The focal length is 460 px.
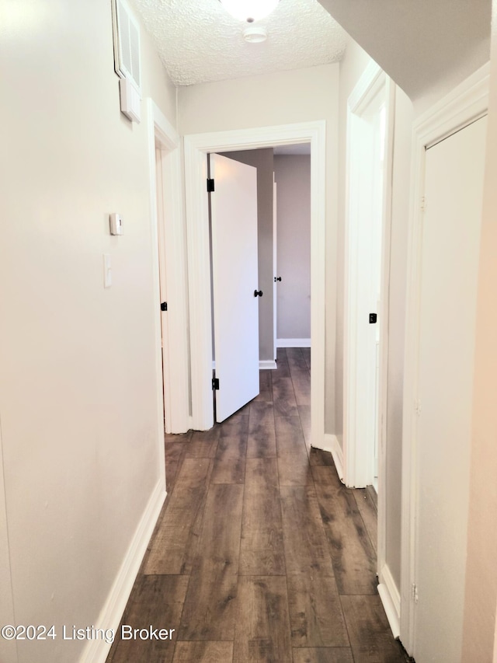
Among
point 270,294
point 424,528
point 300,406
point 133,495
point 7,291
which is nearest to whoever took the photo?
point 7,291

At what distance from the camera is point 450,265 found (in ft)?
3.80

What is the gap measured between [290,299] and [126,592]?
189 inches

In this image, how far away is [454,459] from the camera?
1.14m

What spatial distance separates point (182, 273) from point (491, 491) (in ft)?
8.95

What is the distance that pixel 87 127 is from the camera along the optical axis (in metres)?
1.48

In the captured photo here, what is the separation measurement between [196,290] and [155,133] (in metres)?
1.08

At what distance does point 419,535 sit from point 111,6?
2.14 m

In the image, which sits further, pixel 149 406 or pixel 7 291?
pixel 149 406

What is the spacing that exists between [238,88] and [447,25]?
226cm

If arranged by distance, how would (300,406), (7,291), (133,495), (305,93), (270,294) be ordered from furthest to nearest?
(270,294), (300,406), (305,93), (133,495), (7,291)

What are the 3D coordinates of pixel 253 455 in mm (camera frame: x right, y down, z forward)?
(33, 819, 3078)

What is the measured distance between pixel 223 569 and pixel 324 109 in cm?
259

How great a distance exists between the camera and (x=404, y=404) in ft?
5.00

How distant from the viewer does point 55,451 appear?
3.98 ft

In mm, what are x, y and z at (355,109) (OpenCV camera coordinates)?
(544, -1127, 2363)

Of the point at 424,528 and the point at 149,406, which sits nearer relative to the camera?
the point at 424,528

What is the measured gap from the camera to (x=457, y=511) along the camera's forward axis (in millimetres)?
1120

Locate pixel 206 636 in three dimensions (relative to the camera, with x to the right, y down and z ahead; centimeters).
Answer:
(-15, 106, 161)

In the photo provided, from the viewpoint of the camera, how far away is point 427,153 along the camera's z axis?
1307 mm

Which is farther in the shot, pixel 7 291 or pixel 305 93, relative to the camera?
pixel 305 93

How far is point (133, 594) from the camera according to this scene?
181 cm

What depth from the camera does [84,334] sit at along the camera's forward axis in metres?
1.43
